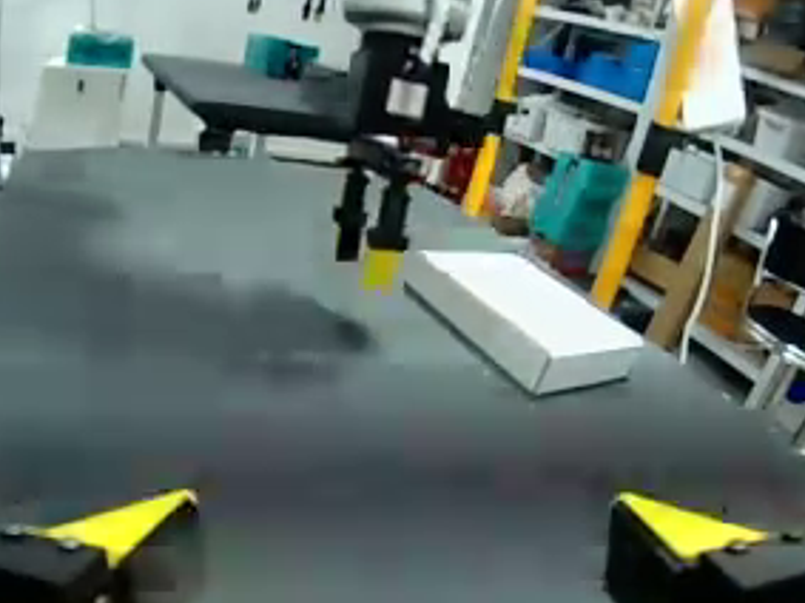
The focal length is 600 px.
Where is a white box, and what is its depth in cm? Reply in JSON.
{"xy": [539, 328], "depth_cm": 51.8}
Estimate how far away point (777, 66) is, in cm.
210.2
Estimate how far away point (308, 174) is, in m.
0.981
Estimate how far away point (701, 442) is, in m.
0.484
